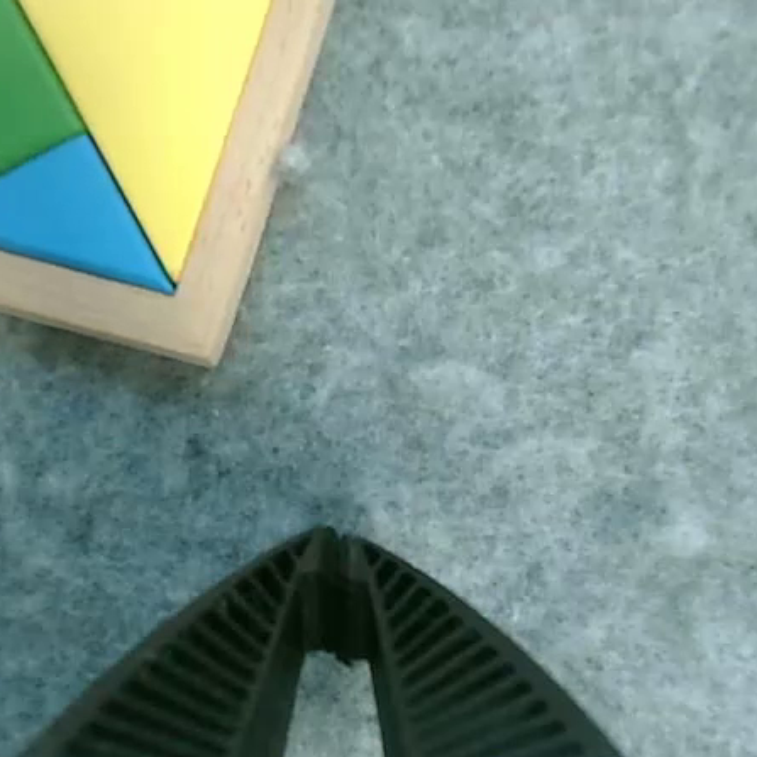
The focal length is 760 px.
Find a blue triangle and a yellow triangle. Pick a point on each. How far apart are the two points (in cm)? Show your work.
Blue triangle: at (56, 210), depth: about 13.1 cm
Yellow triangle: at (154, 68), depth: about 13.6 cm
Offset in the image plane: about 3.1 cm
Depth offset = 13.6 - 13.1 = 0.5 cm
Straight-line distance = sqrt(offset in the image plane^2 + depth offset^2) = sqrt(3.1^2 + 0.5^2) = 3.1 cm
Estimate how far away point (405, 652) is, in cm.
9.7
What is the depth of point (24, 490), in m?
0.132
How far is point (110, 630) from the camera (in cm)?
12.8
